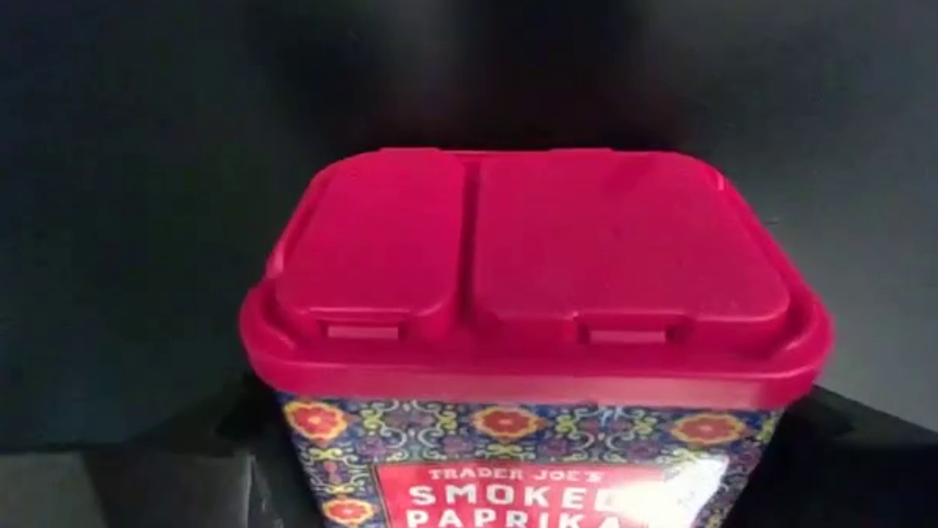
Distance of the red square lid at (534, 264) from the gripper fingertips in cm? Reply in plain English.
From the fingertips, the distance to the red square lid at (534, 264) comes to 5.0 centimetres.
